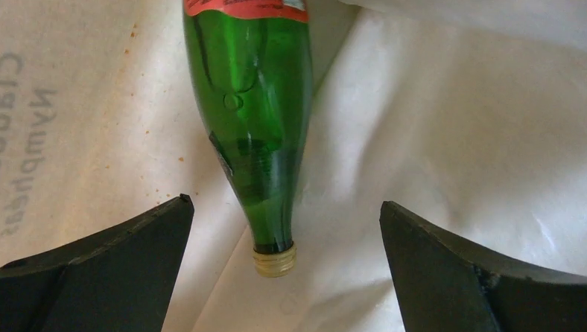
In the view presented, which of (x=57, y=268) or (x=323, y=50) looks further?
(x=323, y=50)

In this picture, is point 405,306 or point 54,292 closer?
point 54,292

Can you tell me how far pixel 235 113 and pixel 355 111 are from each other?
0.084 metres

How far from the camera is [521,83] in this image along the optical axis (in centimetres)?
18.4

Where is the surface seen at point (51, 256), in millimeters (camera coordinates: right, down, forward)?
(-61, 23, 80)

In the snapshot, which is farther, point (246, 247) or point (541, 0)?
point (246, 247)

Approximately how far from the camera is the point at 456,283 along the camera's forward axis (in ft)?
0.251

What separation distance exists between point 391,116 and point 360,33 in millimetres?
55

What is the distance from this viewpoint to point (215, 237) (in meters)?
0.246

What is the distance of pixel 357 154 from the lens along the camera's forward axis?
21.2cm

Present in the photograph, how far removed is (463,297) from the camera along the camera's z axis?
7.3cm

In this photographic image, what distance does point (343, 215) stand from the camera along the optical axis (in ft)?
0.724

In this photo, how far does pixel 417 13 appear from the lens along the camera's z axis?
0.623 feet

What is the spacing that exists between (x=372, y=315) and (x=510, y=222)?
0.363ft

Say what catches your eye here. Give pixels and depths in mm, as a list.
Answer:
- green bottle (253, 112): 158 mm

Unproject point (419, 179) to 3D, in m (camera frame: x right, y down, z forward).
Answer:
(0.080, 0.009, 0.206)

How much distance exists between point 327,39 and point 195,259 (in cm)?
18.9

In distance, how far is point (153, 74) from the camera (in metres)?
0.235
